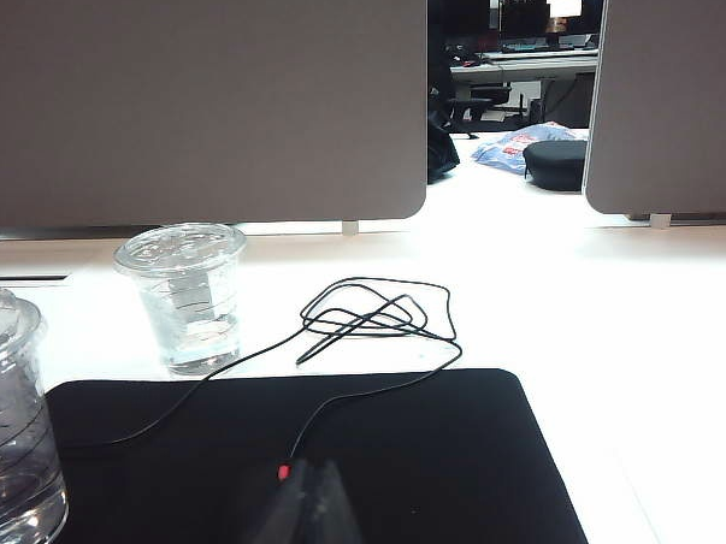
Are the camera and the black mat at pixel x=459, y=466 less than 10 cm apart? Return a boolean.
False
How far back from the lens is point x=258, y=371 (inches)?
Estimated at 17.4 in.
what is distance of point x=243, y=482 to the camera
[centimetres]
The depth is 30.5 cm.
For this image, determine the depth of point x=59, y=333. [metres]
It's roughly 0.514 m from the lens.
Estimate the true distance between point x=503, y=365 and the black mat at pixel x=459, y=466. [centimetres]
Somewhere around 12.5 cm.
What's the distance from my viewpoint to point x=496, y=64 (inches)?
130.9 in from the camera.
